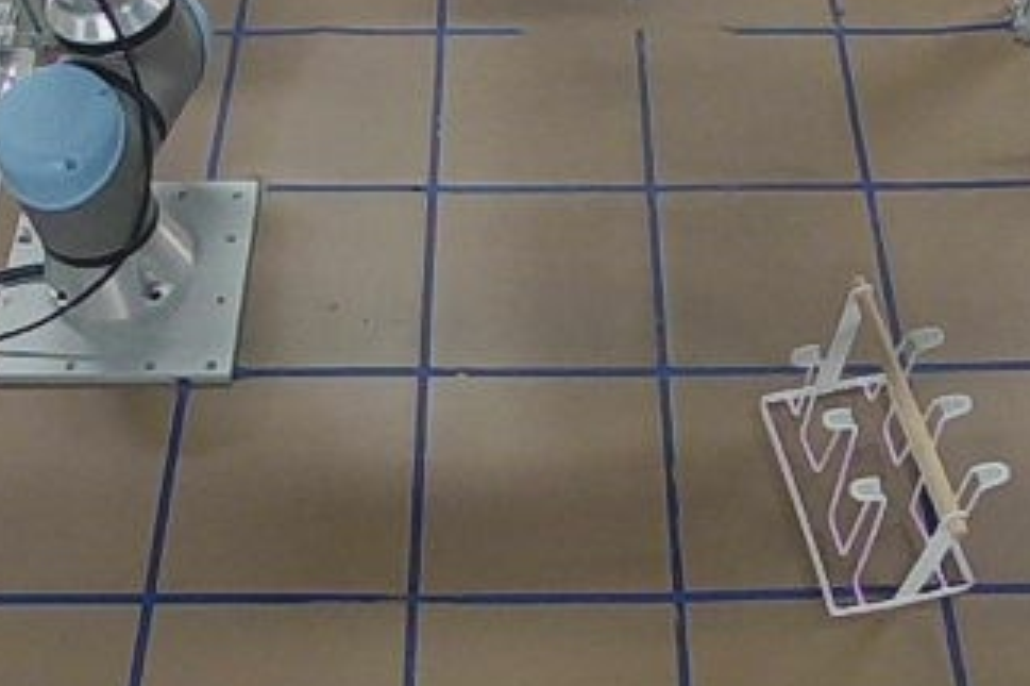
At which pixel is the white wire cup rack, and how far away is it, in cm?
(862, 448), 113.6 cm
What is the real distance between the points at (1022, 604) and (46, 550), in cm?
89.0
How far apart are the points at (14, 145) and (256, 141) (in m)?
0.352
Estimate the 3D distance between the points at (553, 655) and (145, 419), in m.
0.467
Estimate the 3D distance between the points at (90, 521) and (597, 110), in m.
0.713
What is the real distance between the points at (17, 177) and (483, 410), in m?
0.467
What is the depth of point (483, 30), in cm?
141.8
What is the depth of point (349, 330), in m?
1.211
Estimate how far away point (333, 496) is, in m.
1.116
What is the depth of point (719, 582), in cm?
106.7
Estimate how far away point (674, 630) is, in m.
1.047
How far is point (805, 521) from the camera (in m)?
1.094
